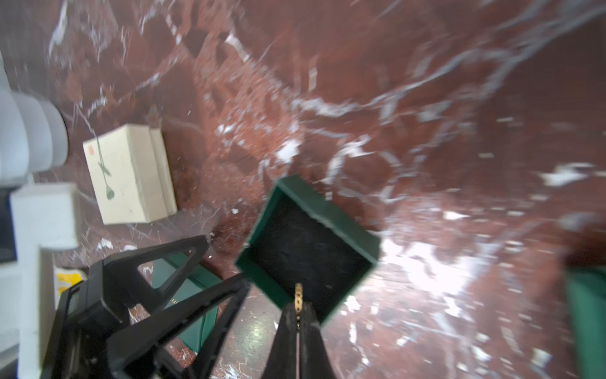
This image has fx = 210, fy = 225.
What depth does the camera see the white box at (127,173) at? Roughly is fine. 0.21 metres
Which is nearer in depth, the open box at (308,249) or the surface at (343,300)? The surface at (343,300)
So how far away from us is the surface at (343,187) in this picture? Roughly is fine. 0.16 metres
